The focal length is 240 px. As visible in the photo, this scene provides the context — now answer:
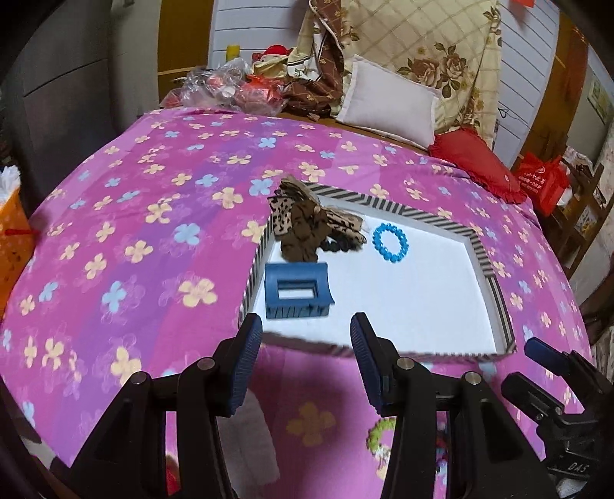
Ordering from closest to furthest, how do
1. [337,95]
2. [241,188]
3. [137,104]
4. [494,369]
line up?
[494,369], [241,188], [337,95], [137,104]

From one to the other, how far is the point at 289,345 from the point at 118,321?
0.190 m

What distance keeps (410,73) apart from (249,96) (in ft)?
2.338

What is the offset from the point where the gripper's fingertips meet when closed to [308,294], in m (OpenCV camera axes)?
(0.001, 0.005, 0.122)

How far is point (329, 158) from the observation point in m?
0.479

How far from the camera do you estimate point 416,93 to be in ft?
2.473

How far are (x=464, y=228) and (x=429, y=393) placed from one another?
374 mm

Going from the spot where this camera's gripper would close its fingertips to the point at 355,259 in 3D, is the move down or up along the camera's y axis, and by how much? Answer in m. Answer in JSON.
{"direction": "up", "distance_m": 0.033}

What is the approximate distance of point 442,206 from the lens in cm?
44.0

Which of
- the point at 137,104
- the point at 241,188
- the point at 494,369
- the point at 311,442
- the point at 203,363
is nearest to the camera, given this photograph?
the point at 203,363

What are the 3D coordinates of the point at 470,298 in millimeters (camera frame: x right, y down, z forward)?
(239, 59, 284)

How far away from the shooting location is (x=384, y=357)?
0.271ft

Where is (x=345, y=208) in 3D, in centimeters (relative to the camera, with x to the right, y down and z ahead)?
(5.7, -7.6, 35.1)

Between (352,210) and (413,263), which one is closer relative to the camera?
(413,263)

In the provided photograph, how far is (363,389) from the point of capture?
0.195 m

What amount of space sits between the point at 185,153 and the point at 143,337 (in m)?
0.397

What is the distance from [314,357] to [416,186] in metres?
0.436

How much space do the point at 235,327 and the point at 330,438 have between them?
139mm

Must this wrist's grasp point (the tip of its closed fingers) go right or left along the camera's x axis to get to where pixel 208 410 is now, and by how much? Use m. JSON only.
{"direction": "left", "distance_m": 0.030}

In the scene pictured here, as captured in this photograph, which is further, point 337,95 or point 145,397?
point 337,95

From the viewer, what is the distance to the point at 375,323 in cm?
24.2

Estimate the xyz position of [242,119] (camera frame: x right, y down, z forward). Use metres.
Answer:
(-0.191, -0.407, 0.594)

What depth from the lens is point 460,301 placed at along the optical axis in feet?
0.908

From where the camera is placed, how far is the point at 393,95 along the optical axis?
0.743 metres

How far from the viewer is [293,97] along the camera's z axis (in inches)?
28.99

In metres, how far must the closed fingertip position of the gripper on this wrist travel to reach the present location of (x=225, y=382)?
0.067

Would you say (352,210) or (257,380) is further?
(352,210)
